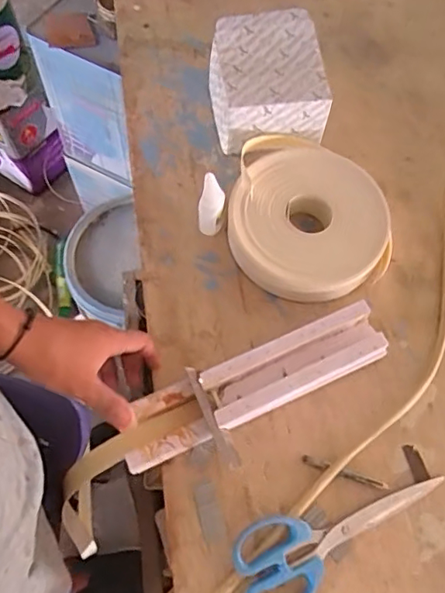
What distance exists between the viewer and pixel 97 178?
1.270 metres

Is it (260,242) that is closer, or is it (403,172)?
(260,242)

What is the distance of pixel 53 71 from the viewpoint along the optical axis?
1022 mm

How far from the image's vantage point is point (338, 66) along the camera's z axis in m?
0.745

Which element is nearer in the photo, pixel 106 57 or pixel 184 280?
pixel 184 280

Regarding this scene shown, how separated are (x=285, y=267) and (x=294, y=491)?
0.705 feet

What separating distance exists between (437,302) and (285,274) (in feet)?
0.602

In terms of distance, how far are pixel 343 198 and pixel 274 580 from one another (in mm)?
380

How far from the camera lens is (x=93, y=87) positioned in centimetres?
97.7

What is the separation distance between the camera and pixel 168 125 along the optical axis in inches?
26.59

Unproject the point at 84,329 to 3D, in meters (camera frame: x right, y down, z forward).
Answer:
(-0.120, 0.027, 0.475)

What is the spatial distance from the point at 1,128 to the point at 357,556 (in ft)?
4.250

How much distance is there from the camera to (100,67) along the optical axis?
0.916 metres

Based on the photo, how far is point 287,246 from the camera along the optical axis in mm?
571

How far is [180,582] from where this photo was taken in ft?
1.596

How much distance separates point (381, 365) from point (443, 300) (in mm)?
116

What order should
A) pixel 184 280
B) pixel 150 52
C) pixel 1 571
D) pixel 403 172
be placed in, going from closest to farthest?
pixel 1 571, pixel 184 280, pixel 403 172, pixel 150 52

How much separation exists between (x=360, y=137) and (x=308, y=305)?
0.259m

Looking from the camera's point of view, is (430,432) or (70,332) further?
(430,432)

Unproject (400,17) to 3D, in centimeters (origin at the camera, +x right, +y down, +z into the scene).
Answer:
(28.1, -44.1, 78.6)

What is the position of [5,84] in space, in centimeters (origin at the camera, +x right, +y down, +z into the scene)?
(-56.3, -54.9, 134.6)

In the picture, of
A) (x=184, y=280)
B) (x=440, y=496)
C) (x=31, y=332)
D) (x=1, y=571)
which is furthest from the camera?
(x=184, y=280)

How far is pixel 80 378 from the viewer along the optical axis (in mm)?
467
